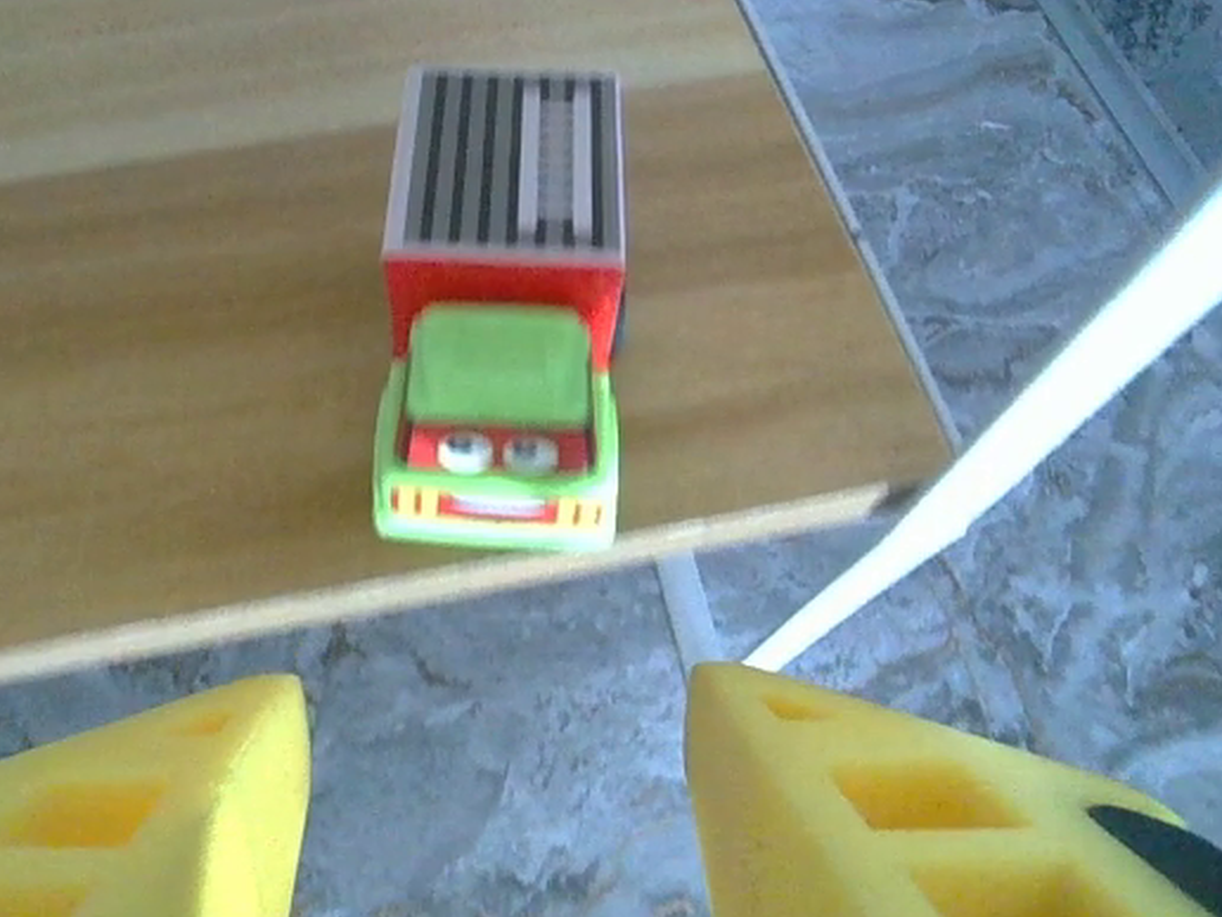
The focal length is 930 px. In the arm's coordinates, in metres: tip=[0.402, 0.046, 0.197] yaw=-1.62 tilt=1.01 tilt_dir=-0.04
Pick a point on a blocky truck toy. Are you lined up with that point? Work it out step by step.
Blocky truck toy: pixel (505, 337)
Where the gripper would land if it went straight down: (514, 859)
Error right in the picture ≈ 0.002 m
Error up in the picture ≈ 0.036 m
Picture right, in the arm's axes = (cos(yaw), sin(yaw)) = (cos(-1.62), sin(-1.62)) = (-0.049, -0.999)
Picture up, in the arm's axes = (-sin(yaw), cos(yaw)) = (0.999, -0.049)
Move = error right * picture right + error up * picture up = 0.002 * (-0.049, -0.999) + 0.036 * (0.999, -0.049) = (0.036, -0.004) m
New position = tip + move = (0.402, 0.046) + (0.036, -0.004) = (0.438, 0.042) m
Length of the move = sqrt(0.036^2 + (-0.004)^2) = 0.036 m
Lined up (within 0.02 m)? 0.036 >= 0.02, so no
